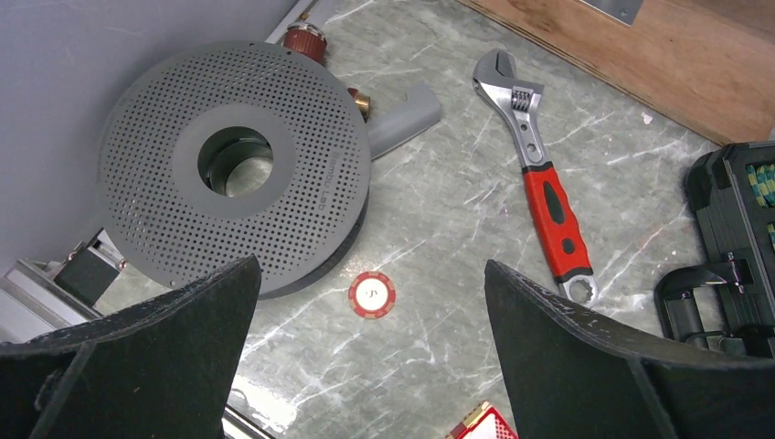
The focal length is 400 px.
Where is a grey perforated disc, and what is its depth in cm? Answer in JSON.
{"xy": [249, 86], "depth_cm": 30.1}
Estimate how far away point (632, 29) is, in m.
0.401
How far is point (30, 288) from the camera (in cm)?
31.9
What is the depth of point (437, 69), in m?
0.390
